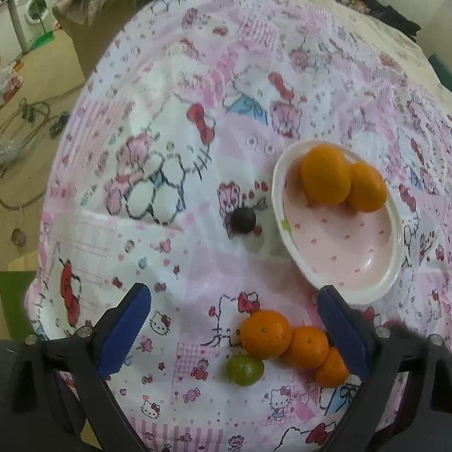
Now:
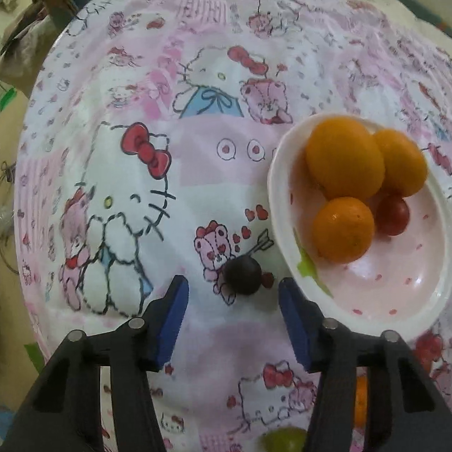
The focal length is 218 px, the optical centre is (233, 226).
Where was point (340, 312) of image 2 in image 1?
[304, 264]
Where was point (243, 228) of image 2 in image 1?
[250, 191]
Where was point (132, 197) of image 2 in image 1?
[188, 147]
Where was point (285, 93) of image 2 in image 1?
[300, 118]
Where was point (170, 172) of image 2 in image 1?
[212, 143]
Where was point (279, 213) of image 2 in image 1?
[276, 190]
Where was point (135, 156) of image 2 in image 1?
[195, 124]
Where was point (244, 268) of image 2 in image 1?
[246, 214]
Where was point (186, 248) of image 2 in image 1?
[211, 192]
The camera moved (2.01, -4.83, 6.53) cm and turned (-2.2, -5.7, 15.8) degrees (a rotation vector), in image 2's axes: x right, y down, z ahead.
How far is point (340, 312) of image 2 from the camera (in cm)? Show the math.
In image 1: (304, 264)
Lens distortion: too large to triangulate
Depth by eye ≈ 11.5 cm
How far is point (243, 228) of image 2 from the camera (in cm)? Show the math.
In image 1: (250, 191)
Lens distortion: small
With the camera's turn undone = (250, 191) rotated by (2.2, 5.7, -15.8) degrees = (260, 176)
Disparity in y = 176 - 228 = -52 px
Pixels from centre = 176 - 226 = -50 px
Depth = (focal length × move down - pixels from centre × move ahead) / disparity = (218 × (-4.83) - (-50) × 6.53) / (-52) = (-1052.94 - (-326.5)) / (-52) = -726.44 / (-52) = 14.0 cm
